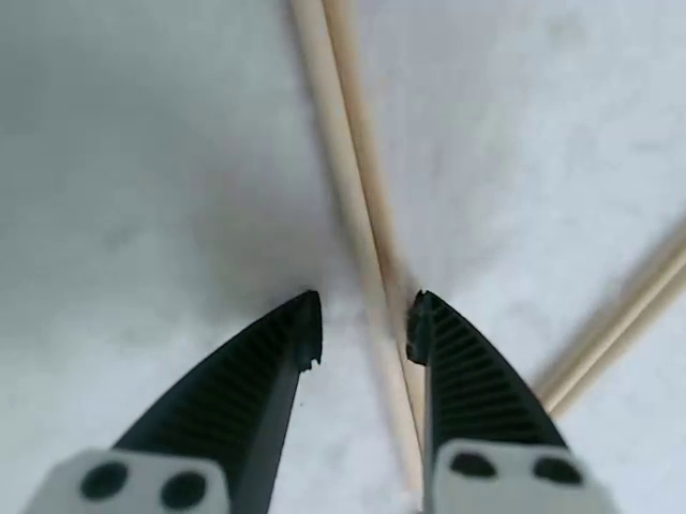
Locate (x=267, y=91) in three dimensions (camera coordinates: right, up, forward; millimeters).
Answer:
(-21, 40, 118)

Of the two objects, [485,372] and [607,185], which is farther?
[607,185]

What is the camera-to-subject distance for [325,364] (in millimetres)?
151

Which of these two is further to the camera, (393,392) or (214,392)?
(393,392)

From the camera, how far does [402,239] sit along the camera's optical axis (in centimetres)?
14.0

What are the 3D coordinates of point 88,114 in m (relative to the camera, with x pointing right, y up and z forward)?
(-0.061, 0.033, 0.112)

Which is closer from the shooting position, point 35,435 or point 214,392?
point 214,392

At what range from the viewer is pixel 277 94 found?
11.9 centimetres

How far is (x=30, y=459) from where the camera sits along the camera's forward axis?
0.465 ft

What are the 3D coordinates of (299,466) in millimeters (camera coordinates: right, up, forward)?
(-18, -71, 164)

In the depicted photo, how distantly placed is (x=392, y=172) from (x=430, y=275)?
3.5cm

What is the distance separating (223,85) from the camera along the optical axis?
0.115 m

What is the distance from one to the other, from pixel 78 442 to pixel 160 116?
99 mm

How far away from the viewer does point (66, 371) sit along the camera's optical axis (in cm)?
13.4

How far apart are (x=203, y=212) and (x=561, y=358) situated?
130 mm

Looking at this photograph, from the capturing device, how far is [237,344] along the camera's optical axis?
11.1 centimetres

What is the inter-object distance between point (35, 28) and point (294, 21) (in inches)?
2.19

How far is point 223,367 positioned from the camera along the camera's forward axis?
0.105m

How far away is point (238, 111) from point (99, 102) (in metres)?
0.031

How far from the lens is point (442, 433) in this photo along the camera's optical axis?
0.089 metres
